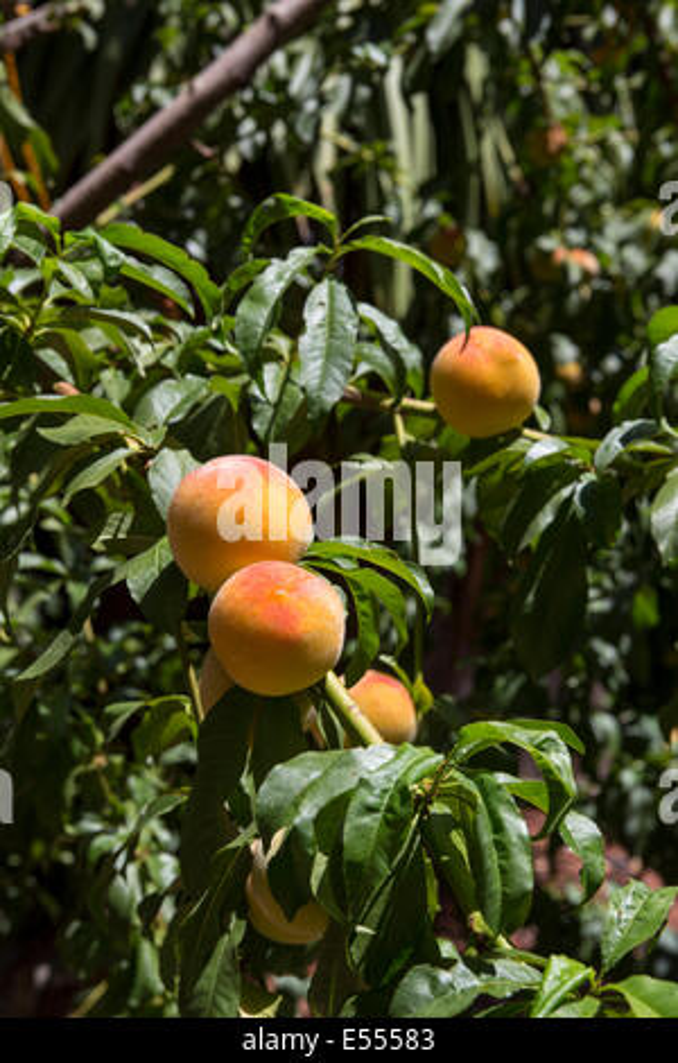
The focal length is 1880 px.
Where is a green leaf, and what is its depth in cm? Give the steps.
Position in the image: (215, 785)
Opposite edges: (190, 892), (238, 688)
Span in the image = sqrt((238 - 190)**2 + (892 - 688)**2) = 210 px
Real span ~ 10.3 cm
Distance = focal length * real span / span in the image = 1880 * 10.3 / 210 = 92.2 cm
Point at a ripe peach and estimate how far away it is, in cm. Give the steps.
Position in the image: (236, 519)
Opposite edges: (170, 539), (303, 498)
Span in the image = sqrt((303 - 170)**2 + (539 - 498)**2) = 139 px
Real span ~ 7.1 cm
Distance = focal length * real span / span in the image = 1880 * 7.1 / 139 = 96.0 cm
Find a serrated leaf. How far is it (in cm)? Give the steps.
Position in the image: (380, 822)
Opposite edges: (351, 912), (410, 747)
Span in the image = sqrt((410 - 351)**2 + (912 - 747)**2) = 175 px
Real span ~ 7.8 cm
Distance = focal length * real span / span in the image = 1880 * 7.8 / 175 = 83.8 cm
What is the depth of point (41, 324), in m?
1.11
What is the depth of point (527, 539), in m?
1.13
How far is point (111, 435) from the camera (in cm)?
103.4
